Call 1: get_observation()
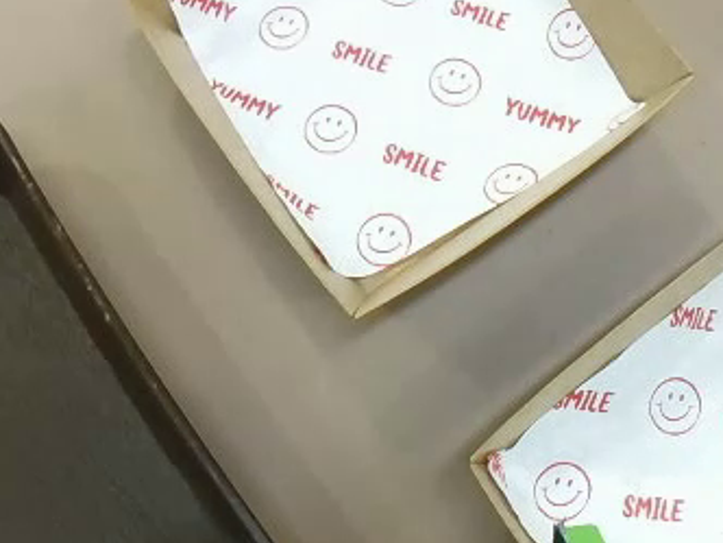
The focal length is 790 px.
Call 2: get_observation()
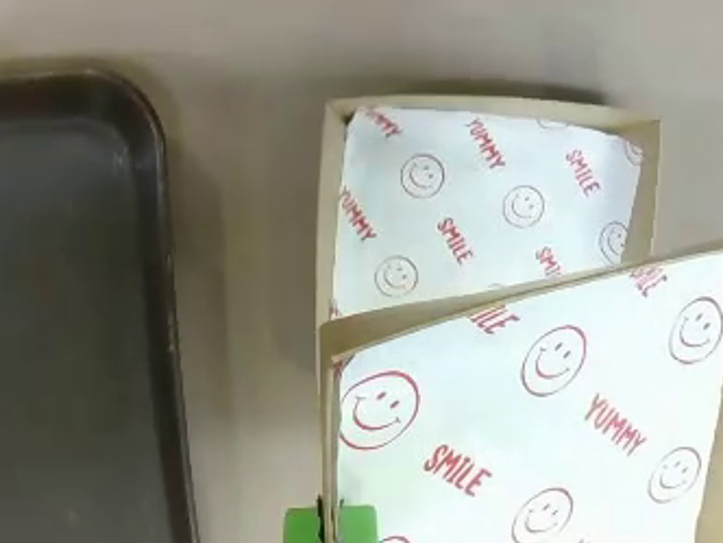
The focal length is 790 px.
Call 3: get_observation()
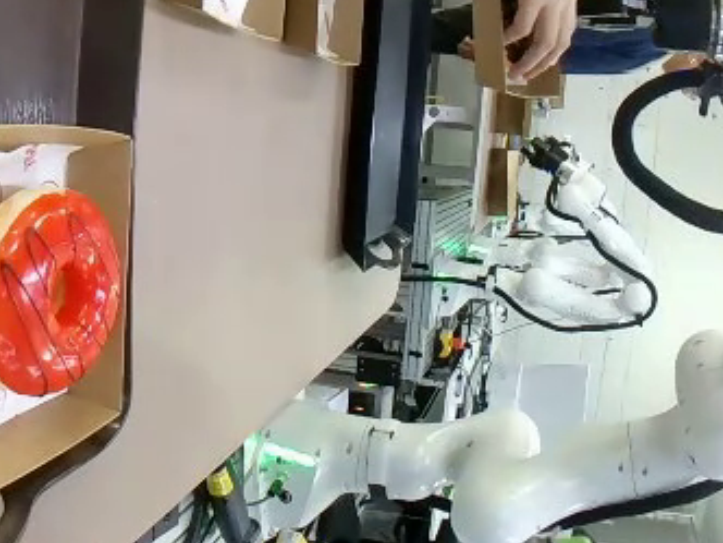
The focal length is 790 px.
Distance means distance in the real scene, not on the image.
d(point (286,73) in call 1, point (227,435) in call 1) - 12.6 centimetres
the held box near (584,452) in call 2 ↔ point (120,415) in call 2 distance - 23.1 centimetres
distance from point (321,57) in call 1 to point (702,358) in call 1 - 16.6 centimetres
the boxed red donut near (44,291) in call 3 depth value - 31.6 centimetres
